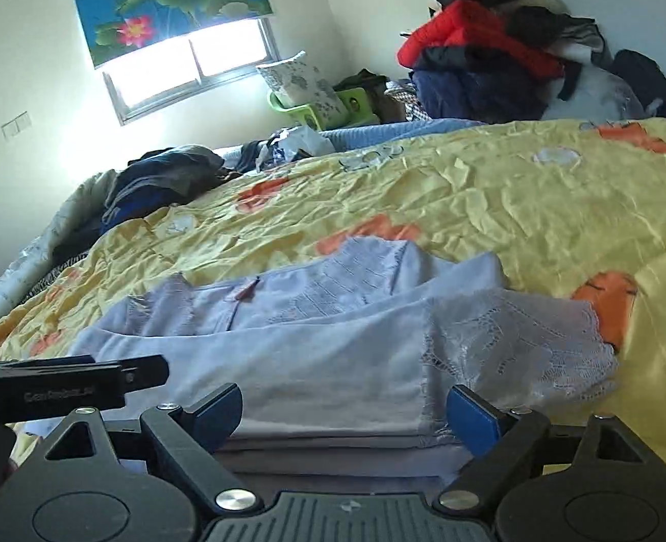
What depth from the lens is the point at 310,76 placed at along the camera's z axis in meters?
2.089

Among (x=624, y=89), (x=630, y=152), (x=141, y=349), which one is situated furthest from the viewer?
(x=624, y=89)

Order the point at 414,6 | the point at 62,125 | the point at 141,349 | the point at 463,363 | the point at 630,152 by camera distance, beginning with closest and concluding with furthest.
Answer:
1. the point at 463,363
2. the point at 141,349
3. the point at 630,152
4. the point at 62,125
5. the point at 414,6

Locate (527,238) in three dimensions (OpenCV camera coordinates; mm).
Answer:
(147, -26, 261)

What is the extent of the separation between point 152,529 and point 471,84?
149.4cm

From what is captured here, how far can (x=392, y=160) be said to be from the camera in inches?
21.32

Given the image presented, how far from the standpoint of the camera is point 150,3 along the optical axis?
5.498 ft

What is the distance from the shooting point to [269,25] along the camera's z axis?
2.193 metres

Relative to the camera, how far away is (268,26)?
219.1cm

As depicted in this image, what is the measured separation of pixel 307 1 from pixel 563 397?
2.996m

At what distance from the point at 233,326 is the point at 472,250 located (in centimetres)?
18.8

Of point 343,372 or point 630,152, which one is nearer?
point 343,372

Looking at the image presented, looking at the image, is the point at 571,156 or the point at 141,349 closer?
the point at 141,349

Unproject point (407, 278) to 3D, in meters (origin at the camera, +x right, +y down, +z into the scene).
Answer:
(0.050, 0.005, 0.254)

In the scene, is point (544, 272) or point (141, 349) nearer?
point (544, 272)

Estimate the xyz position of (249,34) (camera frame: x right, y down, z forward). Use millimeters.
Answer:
(-568, -1588, 2151)

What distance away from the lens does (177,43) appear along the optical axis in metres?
1.894

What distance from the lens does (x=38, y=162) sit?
1554mm

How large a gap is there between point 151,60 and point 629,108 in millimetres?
2423

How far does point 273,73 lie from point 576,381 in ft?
7.313

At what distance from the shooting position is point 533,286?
8.48 inches

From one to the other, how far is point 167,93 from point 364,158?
1918 mm

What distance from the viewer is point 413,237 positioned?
31.6cm
